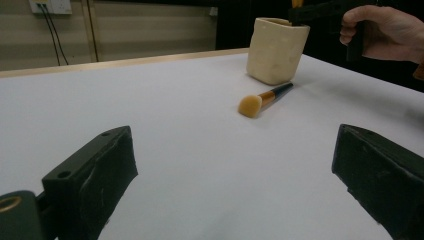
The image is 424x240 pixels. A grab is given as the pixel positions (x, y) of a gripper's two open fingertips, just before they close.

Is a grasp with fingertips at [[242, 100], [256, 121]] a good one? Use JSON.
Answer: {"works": true}

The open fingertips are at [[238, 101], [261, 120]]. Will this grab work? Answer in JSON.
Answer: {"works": true}

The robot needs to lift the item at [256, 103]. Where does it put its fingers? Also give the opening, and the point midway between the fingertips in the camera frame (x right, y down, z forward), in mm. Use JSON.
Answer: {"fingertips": [[233, 110], [265, 109]], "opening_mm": 50, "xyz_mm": [54, -14, 312]}

